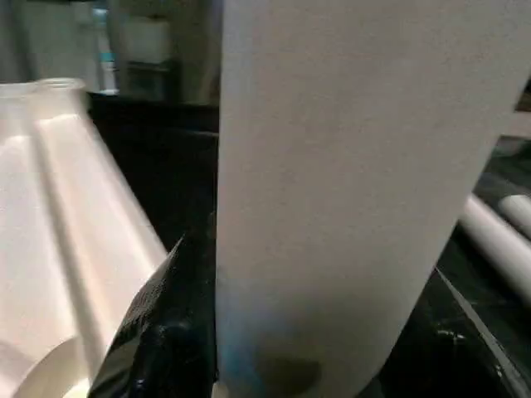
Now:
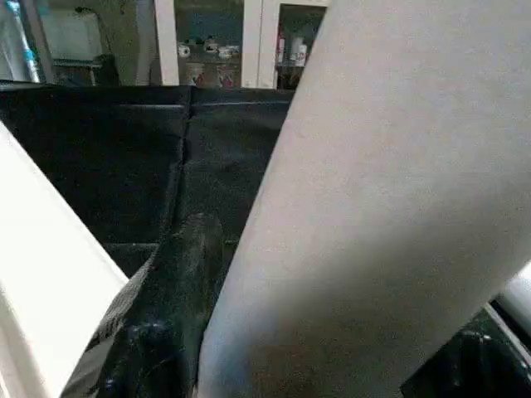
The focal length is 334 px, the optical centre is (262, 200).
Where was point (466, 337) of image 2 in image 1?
on the gripper
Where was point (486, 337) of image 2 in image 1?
on the gripper
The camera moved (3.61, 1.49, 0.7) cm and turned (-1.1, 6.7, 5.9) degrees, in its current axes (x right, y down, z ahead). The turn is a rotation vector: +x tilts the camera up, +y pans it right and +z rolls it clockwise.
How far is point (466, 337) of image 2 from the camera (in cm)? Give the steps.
Same point in image 1: it moves with the camera, so can't triangulate
Depth by eye ≈ 6.2 cm
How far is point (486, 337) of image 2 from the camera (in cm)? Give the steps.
Same point in image 1: it moves with the camera, so can't triangulate
Depth by eye ≈ 6.0 cm
